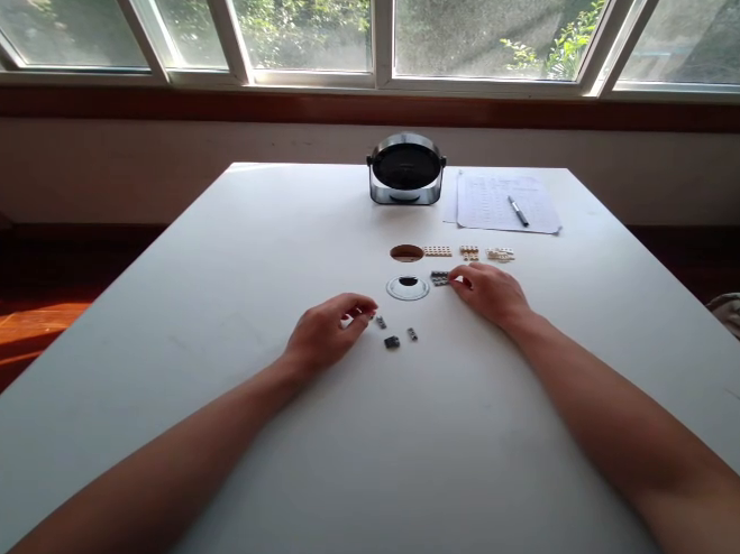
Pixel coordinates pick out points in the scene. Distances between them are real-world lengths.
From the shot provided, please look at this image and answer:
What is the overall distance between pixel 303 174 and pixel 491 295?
65.8cm

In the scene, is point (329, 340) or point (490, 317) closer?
point (329, 340)

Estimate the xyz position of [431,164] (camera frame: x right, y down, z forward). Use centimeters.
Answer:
(12.3, -29.6, 65.3)

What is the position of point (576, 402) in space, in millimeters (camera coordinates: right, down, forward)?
(216, 171, 366)

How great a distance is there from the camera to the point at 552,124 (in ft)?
4.68

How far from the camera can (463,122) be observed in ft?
4.76

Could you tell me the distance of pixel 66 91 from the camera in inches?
49.78

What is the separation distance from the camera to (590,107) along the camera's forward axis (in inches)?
48.82

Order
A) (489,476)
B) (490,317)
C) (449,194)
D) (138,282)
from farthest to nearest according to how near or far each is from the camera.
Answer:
1. (449,194)
2. (138,282)
3. (490,317)
4. (489,476)

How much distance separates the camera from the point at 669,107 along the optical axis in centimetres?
115.3

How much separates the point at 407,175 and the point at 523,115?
1.13 metres

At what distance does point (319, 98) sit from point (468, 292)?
122.4 cm

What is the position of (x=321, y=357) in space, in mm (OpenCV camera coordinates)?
(-52, 118, 422)

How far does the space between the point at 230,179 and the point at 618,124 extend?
1640mm

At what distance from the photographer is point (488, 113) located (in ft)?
4.46

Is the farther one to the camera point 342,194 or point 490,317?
point 342,194

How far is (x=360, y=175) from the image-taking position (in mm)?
874

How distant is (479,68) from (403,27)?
0.960ft

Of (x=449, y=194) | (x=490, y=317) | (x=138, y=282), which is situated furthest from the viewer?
(x=449, y=194)

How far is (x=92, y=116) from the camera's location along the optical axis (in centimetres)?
135.7

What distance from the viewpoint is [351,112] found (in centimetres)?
134.9

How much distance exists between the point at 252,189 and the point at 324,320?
23.15 inches
